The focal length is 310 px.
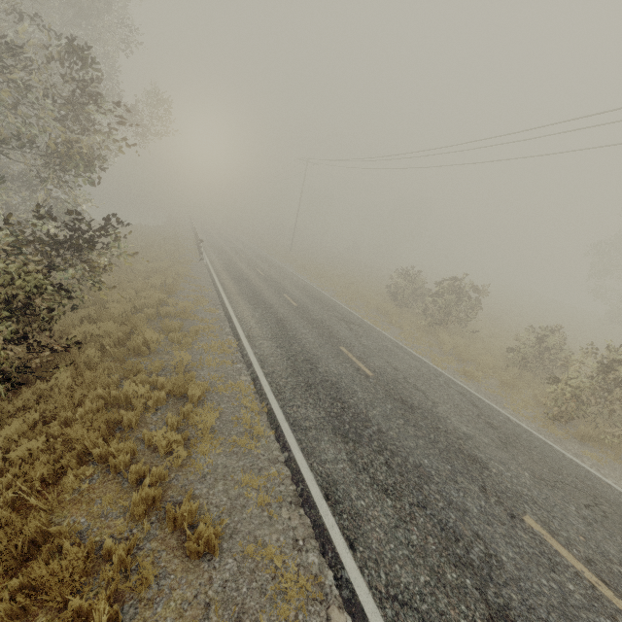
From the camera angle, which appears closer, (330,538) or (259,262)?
(330,538)

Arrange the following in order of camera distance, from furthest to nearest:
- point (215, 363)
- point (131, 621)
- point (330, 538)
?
point (215, 363), point (330, 538), point (131, 621)

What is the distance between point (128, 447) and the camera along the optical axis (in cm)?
548

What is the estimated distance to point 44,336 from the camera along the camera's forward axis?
28.0ft

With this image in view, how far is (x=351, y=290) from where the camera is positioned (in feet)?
78.3

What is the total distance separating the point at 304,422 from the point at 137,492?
352 centimetres

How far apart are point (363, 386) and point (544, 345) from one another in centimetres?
932

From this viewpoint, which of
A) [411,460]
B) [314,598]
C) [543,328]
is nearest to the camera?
[314,598]

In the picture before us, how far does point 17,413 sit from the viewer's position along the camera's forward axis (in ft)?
19.4

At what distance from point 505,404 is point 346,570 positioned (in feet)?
28.5

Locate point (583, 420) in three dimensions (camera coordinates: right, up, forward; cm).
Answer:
(949, -381, 1083)

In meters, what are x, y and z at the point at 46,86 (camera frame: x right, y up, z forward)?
(-7.18, 6.07, 8.43)

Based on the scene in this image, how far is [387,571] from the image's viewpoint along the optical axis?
4406 mm

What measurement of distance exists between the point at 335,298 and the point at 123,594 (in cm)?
1853

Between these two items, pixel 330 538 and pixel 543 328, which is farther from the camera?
pixel 543 328

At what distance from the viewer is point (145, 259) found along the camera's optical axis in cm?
2084

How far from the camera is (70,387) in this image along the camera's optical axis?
7.39 metres

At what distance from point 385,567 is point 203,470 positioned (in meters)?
3.35

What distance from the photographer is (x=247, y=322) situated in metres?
13.0

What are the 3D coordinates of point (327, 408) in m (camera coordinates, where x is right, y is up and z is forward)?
(0.41, -2.50, 7.96)

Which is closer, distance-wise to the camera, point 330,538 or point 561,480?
point 330,538

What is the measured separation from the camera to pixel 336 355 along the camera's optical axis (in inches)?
444
